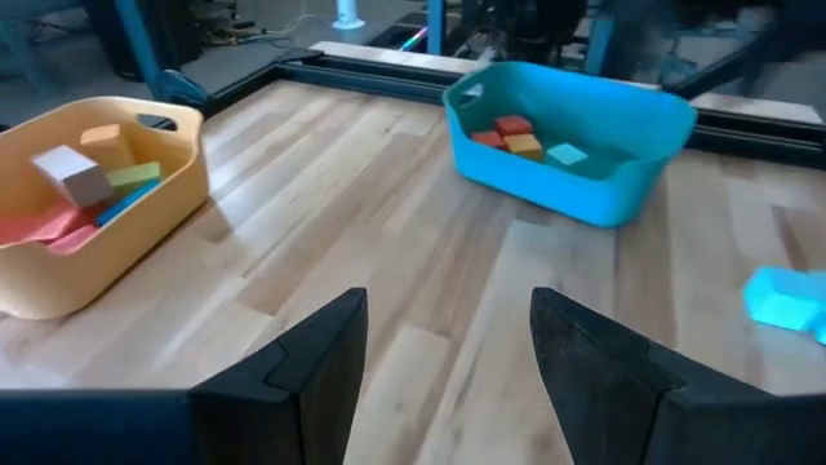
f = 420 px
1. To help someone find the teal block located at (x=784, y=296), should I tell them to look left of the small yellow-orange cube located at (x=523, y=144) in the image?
no
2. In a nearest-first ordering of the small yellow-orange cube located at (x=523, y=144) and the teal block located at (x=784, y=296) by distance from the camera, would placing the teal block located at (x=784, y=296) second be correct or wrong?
wrong
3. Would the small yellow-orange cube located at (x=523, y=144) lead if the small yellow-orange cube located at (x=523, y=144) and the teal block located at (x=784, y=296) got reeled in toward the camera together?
no
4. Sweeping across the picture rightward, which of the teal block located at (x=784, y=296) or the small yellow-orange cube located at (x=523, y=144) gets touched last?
the teal block
